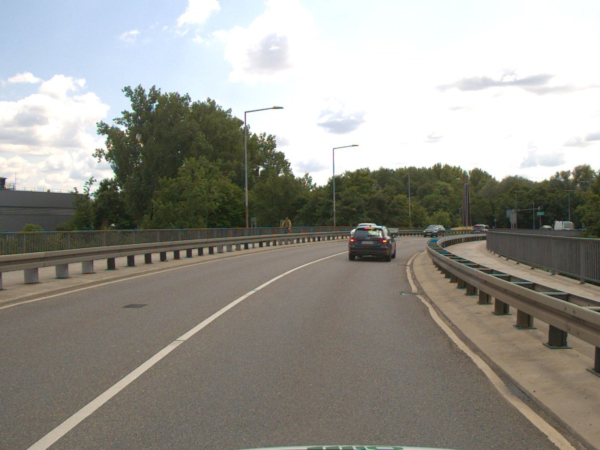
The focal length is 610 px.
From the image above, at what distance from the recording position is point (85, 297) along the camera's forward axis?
39.4ft

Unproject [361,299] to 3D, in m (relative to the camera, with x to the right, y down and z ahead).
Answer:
(1.27, 1.45, 12.46)

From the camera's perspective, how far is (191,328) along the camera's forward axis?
8.67 metres

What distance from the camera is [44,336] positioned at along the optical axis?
811 cm

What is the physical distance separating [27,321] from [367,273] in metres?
11.4

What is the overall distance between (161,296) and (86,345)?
4713 mm

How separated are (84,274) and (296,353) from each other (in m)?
10.1

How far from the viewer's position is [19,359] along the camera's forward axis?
21.8 ft

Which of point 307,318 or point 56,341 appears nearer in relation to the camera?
point 56,341

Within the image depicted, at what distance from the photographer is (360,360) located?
683 centimetres

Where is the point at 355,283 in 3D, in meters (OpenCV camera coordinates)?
(1.42, 1.44, 15.54)

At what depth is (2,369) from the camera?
6.28 m

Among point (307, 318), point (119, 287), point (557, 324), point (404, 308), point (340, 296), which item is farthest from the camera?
point (119, 287)

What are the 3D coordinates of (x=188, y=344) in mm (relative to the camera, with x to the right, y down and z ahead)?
(-1372, 1403, 7542)

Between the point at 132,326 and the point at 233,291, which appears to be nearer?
the point at 132,326

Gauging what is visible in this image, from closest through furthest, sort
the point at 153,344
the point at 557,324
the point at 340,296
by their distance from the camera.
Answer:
the point at 557,324 < the point at 153,344 < the point at 340,296

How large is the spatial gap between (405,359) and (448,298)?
5476mm

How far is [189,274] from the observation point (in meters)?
17.4

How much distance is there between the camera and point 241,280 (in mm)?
15871

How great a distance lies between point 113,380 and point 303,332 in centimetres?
333

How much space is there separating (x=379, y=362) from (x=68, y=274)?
32.8 feet

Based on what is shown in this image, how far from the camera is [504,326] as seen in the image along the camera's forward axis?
28.0ft

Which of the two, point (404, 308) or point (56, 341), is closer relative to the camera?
point (56, 341)
